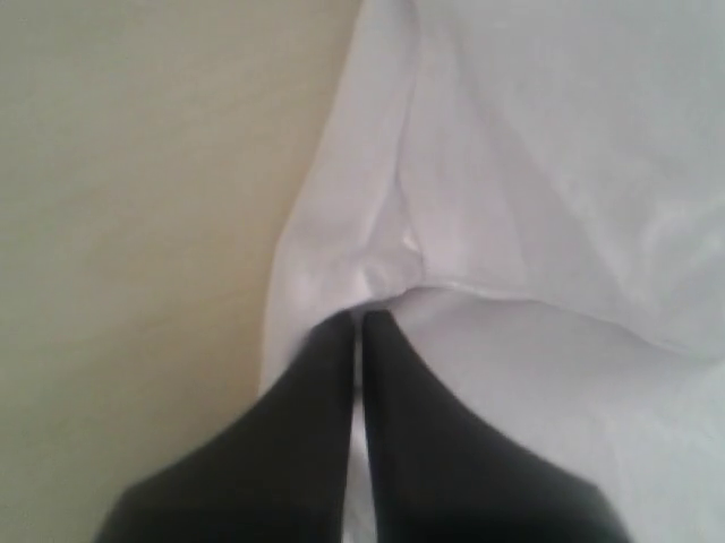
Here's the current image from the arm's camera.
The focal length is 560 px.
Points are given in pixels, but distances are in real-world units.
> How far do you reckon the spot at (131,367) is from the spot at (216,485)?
7.0cm
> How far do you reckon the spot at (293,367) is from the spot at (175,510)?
4.3cm
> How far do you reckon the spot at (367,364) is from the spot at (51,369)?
6.6cm
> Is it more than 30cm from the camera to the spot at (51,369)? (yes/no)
No
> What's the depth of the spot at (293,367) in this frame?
9.4cm
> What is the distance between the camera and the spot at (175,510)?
5.2cm
